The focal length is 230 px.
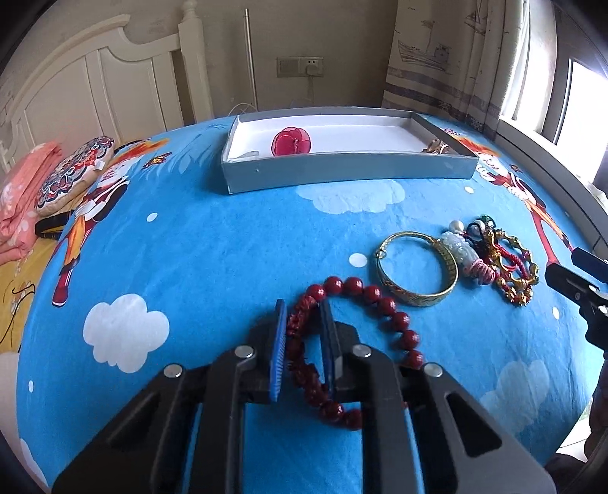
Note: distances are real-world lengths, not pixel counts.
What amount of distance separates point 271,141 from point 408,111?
0.796 ft

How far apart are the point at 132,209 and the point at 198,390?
0.750ft

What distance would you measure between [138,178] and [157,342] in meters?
0.246

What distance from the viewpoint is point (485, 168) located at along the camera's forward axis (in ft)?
0.851

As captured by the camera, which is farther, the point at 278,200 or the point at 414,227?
the point at 278,200

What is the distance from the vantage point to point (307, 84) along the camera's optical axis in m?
0.748

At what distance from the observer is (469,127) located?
1.376ft

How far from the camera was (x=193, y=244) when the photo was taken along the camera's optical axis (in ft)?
0.551

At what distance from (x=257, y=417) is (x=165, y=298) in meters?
0.097

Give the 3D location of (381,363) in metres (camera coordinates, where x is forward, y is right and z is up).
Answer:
(0.069, 0.026, -0.038)

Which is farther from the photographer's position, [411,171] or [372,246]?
[411,171]

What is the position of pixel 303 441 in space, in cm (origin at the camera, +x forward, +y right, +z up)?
(8.4, 0.1, -9.1)

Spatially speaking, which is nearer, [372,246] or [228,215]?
[372,246]

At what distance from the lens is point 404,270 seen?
5.81 inches

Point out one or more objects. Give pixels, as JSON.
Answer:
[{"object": "red bead bracelet", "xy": [365, 327]}]

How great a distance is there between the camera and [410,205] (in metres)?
0.194

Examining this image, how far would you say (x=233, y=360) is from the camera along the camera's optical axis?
0.071m

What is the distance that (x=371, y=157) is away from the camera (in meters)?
0.199
